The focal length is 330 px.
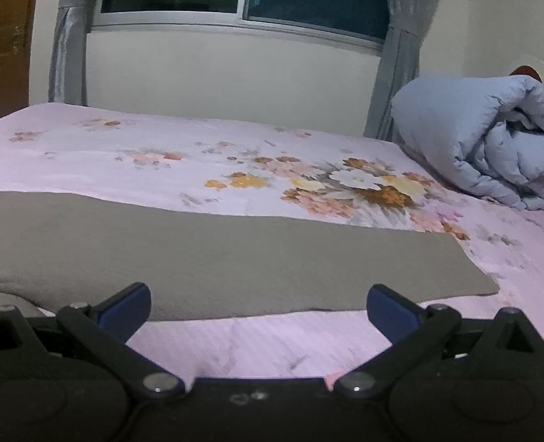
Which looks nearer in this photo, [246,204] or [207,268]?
[207,268]

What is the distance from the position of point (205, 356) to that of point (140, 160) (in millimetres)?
481

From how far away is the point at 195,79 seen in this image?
4.911 ft

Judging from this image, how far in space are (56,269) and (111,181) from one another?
27.1cm

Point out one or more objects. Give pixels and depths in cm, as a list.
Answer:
- rolled pale blue duvet [492, 145]: 64.2 cm

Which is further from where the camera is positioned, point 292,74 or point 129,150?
point 292,74

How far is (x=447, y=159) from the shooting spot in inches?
27.39

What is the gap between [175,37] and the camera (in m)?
1.418

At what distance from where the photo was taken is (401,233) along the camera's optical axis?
0.454 meters

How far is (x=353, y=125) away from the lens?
1621 mm

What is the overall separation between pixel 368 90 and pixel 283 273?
4.882ft

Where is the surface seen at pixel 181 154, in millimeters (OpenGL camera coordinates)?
(-191, 140, -675)

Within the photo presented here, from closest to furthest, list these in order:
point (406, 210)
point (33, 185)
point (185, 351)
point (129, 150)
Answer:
point (185, 351)
point (33, 185)
point (406, 210)
point (129, 150)

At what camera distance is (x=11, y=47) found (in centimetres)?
129.9

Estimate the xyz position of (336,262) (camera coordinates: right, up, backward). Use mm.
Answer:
(73, -47, -368)

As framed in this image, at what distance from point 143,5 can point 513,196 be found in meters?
1.813

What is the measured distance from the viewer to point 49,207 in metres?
0.358

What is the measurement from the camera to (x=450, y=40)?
1418 millimetres
